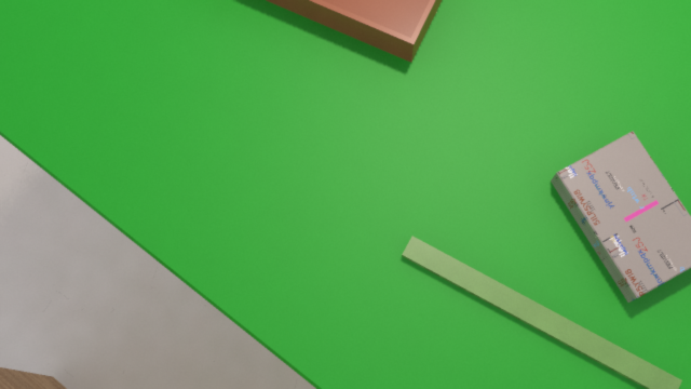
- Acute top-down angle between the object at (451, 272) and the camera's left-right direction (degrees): 29
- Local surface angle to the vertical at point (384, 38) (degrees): 1
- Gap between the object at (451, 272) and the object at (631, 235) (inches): 1.1
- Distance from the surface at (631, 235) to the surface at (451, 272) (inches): 4.4
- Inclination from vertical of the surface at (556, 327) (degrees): 90
